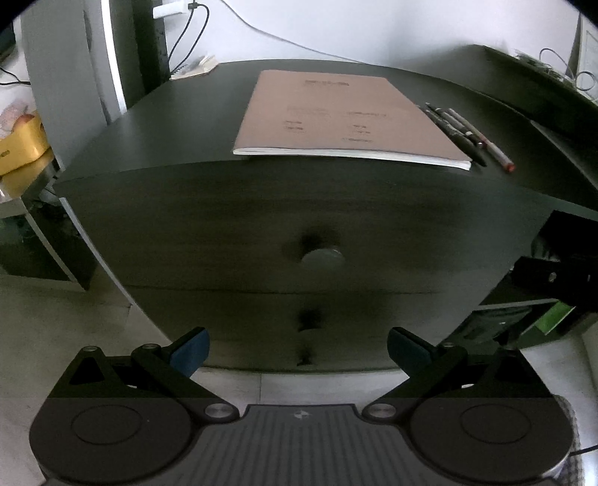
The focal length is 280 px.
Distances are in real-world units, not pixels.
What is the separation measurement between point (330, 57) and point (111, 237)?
1.844 feet

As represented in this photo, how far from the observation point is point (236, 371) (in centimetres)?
68.1

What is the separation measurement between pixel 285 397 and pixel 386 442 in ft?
2.219

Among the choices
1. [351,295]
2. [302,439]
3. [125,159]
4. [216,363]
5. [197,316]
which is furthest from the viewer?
[216,363]

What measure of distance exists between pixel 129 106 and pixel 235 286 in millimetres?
420

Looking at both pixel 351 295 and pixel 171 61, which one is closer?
pixel 351 295

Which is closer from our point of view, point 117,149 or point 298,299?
point 117,149

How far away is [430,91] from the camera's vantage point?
392mm

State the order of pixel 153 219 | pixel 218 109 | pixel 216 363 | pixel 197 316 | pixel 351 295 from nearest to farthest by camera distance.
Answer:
1. pixel 153 219
2. pixel 218 109
3. pixel 351 295
4. pixel 197 316
5. pixel 216 363

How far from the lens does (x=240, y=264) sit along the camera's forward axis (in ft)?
1.015

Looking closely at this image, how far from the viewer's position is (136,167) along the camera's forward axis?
0.667ft

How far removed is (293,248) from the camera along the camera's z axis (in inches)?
11.28

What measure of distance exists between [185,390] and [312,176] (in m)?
0.185

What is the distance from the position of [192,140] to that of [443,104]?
366 mm

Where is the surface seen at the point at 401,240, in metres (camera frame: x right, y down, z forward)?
(0.103, -0.022, 0.276)

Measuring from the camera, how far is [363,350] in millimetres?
549

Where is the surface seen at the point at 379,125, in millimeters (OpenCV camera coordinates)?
(70, -122, 221)

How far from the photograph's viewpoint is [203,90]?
1.115ft

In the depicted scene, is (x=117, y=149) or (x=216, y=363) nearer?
(x=117, y=149)

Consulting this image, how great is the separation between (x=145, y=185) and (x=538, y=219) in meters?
0.428

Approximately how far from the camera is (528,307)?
517 millimetres

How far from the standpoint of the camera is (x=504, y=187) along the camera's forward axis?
212 mm

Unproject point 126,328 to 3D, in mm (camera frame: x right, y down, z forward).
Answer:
(-557, 209, 733)
